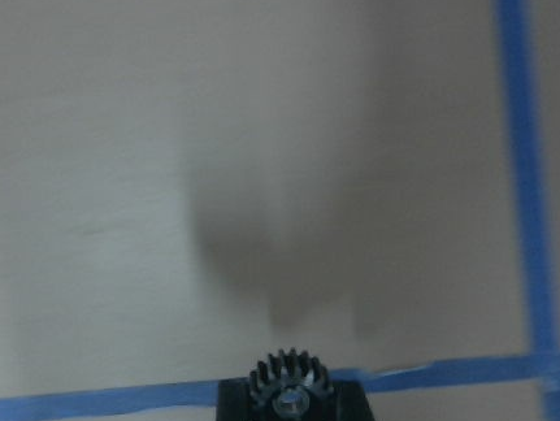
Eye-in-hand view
* **real distance the spot at pixel (385, 338) to the spot at pixel (91, 304):** 0.103 m
* **the spot at pixel (420, 117) depth:** 0.201 m
* **viewer distance to the spot at pixel (367, 170):** 0.204 m
* **the spot at pixel (385, 338) z distance from camera:** 0.212 m
* **the spot at pixel (367, 170) → the spot at pixel (542, 133) length:** 0.058 m
* **the spot at pixel (91, 304) range from camera:** 0.209 m
